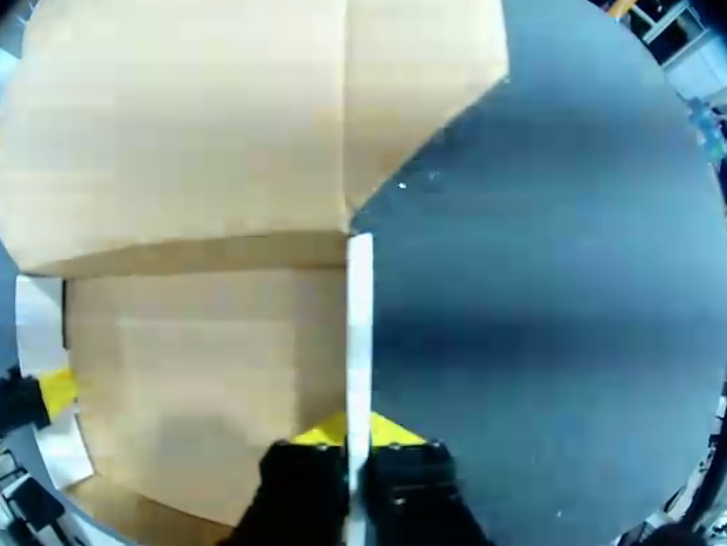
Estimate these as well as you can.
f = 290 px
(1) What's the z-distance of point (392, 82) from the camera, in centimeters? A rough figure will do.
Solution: 13 cm
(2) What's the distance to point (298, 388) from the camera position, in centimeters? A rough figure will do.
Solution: 11 cm
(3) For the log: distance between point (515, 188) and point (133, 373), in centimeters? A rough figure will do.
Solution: 22 cm
